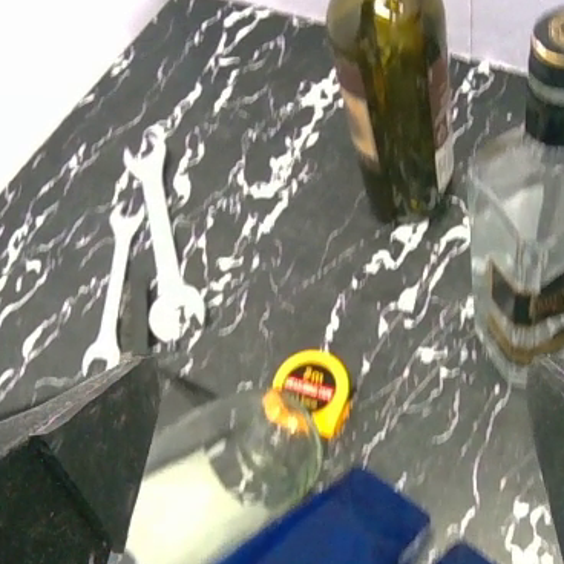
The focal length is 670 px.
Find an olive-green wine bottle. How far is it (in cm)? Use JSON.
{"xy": [388, 3], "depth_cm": 38.1}
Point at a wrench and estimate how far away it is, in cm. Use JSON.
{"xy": [180, 301], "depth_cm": 54.7}
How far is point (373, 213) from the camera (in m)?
0.563
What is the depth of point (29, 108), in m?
0.709
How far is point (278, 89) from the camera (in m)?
0.654
